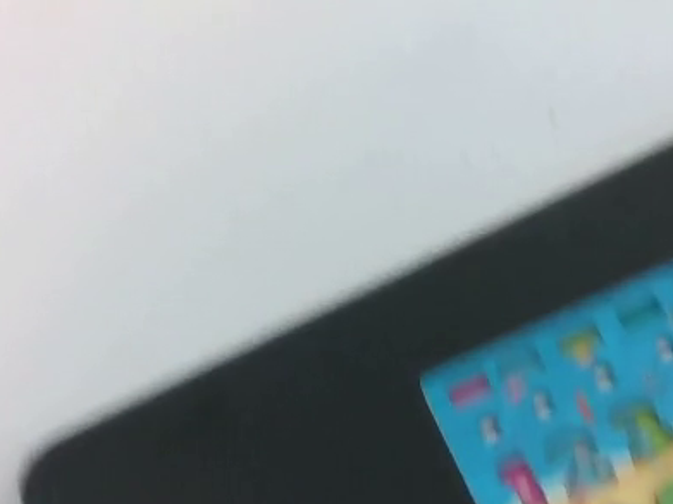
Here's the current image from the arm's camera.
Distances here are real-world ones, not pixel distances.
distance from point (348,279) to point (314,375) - 78 mm.
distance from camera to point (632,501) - 536 mm.
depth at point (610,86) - 697 mm.
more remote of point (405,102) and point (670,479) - Point (405,102).
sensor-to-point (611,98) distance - 703 mm.
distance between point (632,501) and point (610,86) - 291 mm.
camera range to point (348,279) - 721 mm.
